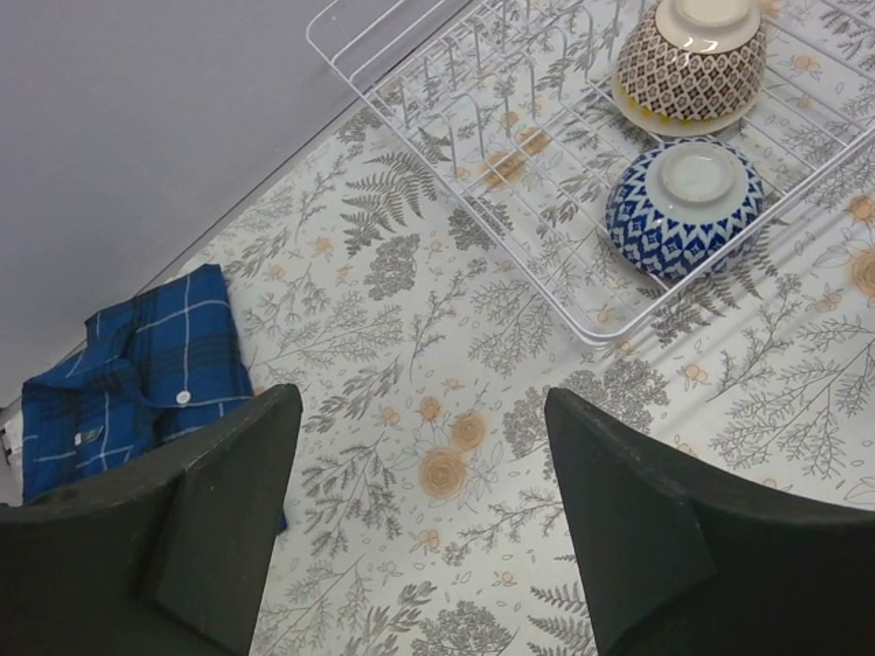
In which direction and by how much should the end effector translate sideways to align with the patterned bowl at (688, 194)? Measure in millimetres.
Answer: 183 to the right
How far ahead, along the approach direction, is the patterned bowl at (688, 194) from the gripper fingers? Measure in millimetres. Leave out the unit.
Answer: 233
